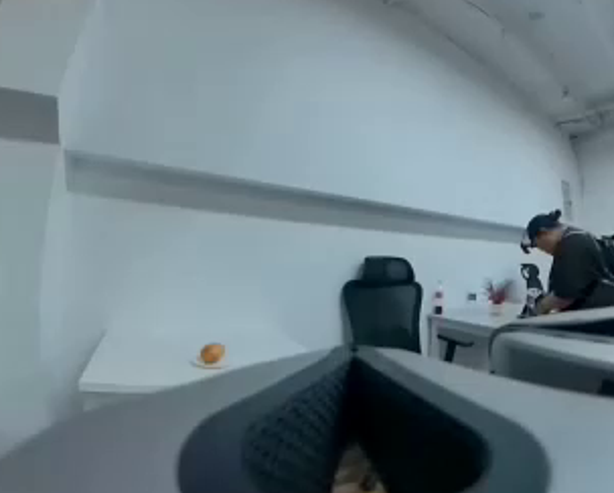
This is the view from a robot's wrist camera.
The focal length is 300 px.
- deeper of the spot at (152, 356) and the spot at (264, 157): The spot at (264, 157).
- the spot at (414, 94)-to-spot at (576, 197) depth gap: 1.49 m.
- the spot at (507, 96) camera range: 2.49 m.
